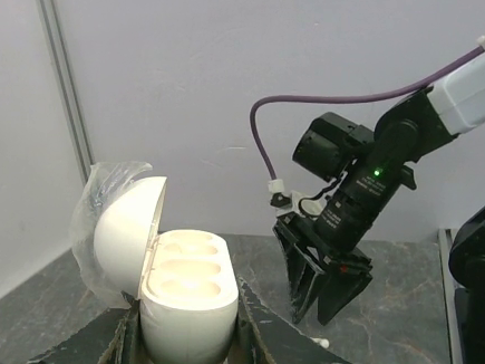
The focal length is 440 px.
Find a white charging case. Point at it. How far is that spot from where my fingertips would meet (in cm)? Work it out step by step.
Where the fingertips would meet: at (191, 284), depth ≈ 14.9 cm
White charging case: at (178, 271), depth ≈ 11.8 cm
Forward = object depth - fingertip depth = 11.8 - 14.9 = -3.1 cm
Right of the fingertips ≈ -0.3 cm
Down from the fingertips ≈ -0.7 cm
Straight-line distance = √(forward² + right² + down²) = √((-3.1)² + (-0.3)² + (-0.7)²) = 3.2 cm
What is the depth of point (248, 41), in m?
0.762
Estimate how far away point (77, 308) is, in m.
0.710
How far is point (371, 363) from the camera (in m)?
0.503
